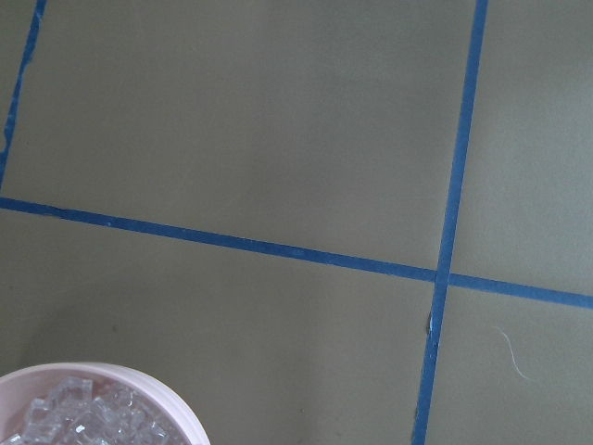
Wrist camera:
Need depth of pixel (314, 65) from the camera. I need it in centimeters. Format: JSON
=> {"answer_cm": 37.7}
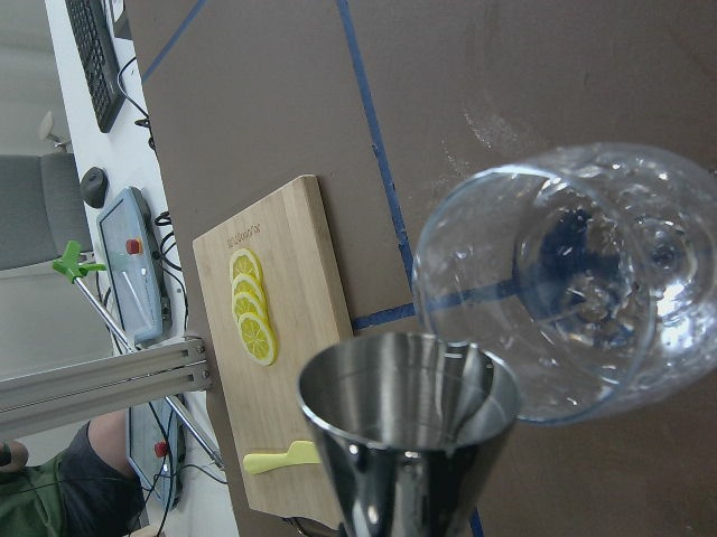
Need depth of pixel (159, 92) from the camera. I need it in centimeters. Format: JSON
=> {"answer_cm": 69.5}
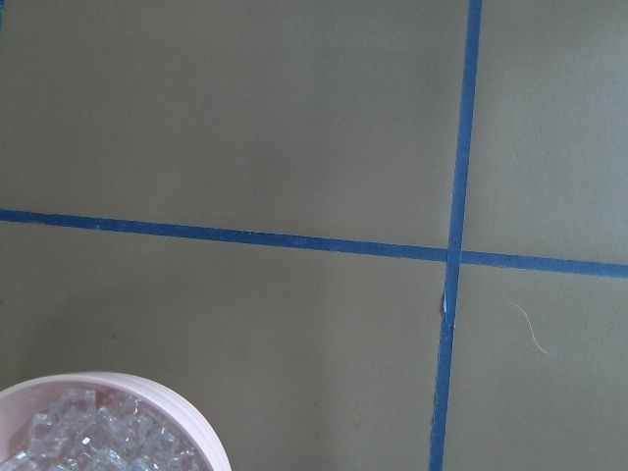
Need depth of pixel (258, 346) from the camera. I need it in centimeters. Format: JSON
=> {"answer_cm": 36.1}
